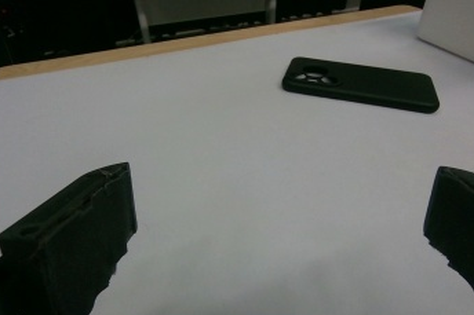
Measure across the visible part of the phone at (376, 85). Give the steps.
Physical size ≈ 16.0 cm
Opposite edges: (287, 71), (435, 95)
Size in the image = √((435 − 287)² + (95 − 71)²) = 150 px
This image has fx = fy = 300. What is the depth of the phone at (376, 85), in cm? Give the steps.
Distance = focal length × physical size / size in the image = 300 × 16.0 / 150 = 32.0 cm
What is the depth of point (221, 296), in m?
0.164
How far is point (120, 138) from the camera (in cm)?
26.6
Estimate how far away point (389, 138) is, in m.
0.272
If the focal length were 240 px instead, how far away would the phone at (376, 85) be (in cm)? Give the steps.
Distance = focal length × physical size / size in the image = 240 × 16.0 / 150 = 25.6 cm
